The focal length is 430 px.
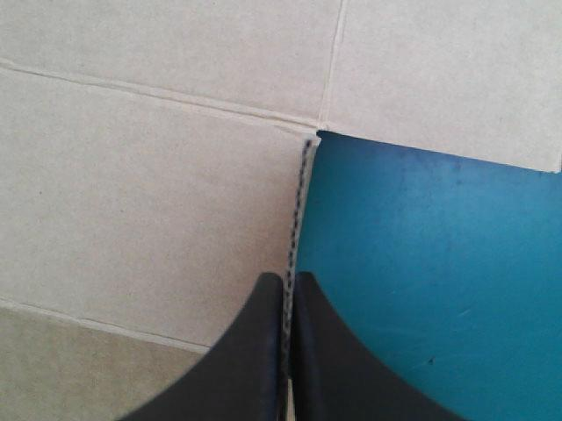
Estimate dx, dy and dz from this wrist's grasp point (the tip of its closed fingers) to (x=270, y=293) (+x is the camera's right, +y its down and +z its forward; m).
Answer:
(-0.004, -0.007, -0.019)

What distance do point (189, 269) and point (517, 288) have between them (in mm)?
156

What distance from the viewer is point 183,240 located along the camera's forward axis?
21.2 centimetres

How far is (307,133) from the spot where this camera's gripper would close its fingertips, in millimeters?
96

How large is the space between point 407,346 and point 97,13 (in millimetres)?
215

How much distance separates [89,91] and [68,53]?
0.062 ft

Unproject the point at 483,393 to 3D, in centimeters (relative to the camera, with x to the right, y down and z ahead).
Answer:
(10.0, 10.0, 21.5)

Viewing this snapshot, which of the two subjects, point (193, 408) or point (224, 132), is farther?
point (224, 132)

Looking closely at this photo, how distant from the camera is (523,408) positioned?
8.42 inches

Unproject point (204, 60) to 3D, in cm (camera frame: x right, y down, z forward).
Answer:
(-3.4, -5.9, 19.7)

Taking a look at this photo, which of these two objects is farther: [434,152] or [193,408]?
[434,152]

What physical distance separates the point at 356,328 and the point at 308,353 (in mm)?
146

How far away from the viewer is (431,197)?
0.655ft

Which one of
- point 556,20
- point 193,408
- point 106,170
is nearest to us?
point 193,408

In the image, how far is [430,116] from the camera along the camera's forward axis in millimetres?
192

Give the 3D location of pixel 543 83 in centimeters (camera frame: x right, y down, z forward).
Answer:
(11.1, -4.5, 18.5)

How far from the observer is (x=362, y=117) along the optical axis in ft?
0.642

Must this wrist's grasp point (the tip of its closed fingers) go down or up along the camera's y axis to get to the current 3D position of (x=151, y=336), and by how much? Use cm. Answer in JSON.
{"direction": "down", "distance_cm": 4.3}

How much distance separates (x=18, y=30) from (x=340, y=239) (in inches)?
7.03

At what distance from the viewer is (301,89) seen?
7.71 inches

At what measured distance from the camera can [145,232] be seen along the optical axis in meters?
0.213

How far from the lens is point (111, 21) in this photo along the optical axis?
0.197 metres

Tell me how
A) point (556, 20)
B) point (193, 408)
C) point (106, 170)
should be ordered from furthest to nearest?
point (106, 170), point (556, 20), point (193, 408)

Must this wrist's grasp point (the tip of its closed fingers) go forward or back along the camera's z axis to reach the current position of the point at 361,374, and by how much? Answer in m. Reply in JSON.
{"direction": "back", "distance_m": 0.050}

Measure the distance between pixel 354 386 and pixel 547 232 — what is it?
0.169m

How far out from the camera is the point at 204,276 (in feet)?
0.704
